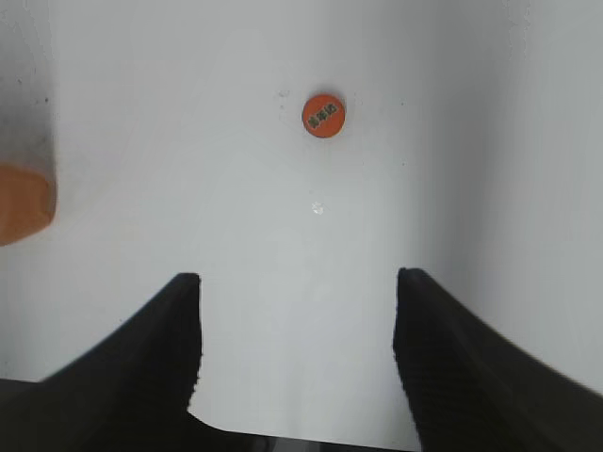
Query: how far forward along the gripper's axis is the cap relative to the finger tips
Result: approx. 19.7 cm
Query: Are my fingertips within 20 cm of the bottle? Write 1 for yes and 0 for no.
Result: 0
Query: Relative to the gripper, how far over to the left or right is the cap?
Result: right: 1.9 cm
